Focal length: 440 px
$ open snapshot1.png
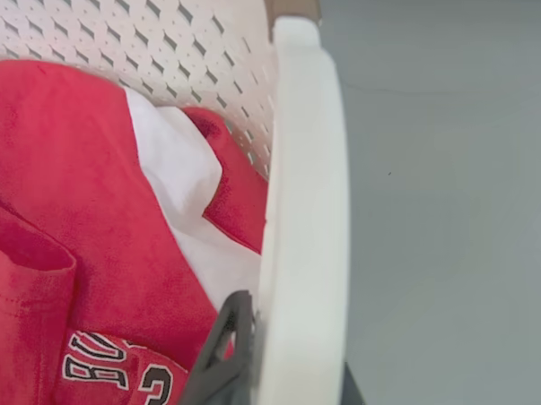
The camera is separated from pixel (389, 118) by 23 cm.
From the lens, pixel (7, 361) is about 15 cm away.
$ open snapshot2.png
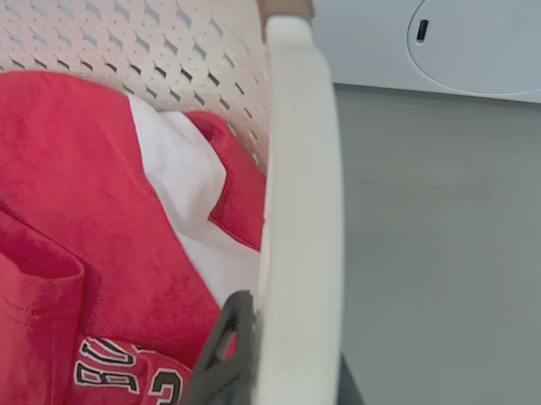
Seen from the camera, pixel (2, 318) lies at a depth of 14 cm.
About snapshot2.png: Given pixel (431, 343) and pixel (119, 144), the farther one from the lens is pixel (431, 343).
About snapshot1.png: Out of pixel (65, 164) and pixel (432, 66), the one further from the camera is pixel (432, 66).
